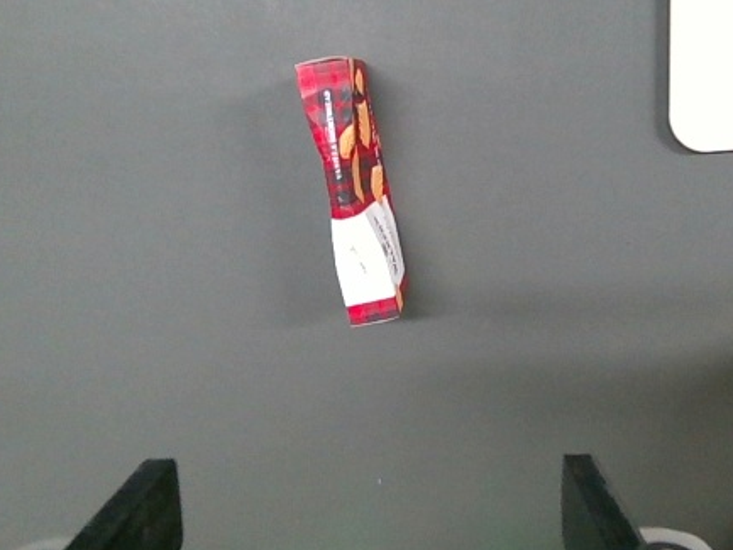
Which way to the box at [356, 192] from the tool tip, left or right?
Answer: Left.
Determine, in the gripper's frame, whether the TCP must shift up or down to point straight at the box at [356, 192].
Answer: Up.
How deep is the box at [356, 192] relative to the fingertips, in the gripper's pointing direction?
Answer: Approximately 37.0 cm.
